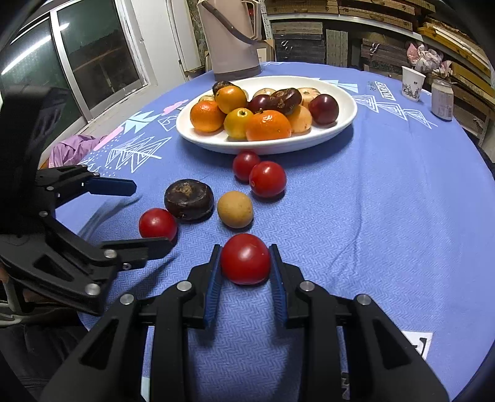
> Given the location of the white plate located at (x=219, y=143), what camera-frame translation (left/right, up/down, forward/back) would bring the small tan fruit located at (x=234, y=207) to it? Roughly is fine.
left by 1 inch, up by 2 inches, forward by 1 inch
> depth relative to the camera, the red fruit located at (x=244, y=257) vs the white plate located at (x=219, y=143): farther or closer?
closer
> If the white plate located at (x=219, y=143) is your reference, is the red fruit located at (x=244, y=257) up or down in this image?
down
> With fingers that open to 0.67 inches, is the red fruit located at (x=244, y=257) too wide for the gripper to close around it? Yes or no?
yes
